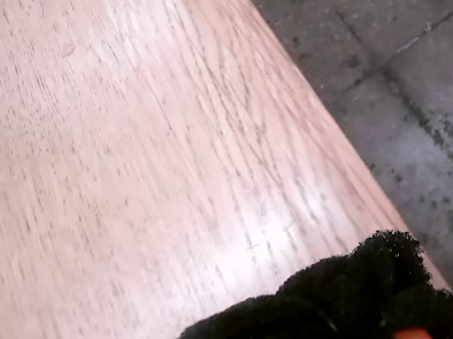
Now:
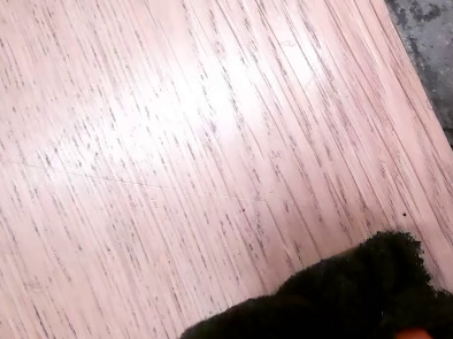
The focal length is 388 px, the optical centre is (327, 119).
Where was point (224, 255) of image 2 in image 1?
out of view
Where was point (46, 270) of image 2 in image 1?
out of view
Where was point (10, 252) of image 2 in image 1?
out of view
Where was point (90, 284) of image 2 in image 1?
out of view
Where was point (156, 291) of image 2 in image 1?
out of view
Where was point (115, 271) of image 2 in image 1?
out of view
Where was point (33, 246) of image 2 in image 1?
out of view
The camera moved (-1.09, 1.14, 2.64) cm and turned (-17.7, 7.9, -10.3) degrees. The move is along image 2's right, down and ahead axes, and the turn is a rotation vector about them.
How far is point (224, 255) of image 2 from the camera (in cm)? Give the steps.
In image 1: out of view, so can't triangulate
Depth by eye ≈ 9.3 cm
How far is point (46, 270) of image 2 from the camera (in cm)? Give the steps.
In image 1: out of view, so can't triangulate
Depth by eye ≈ 9.2 cm
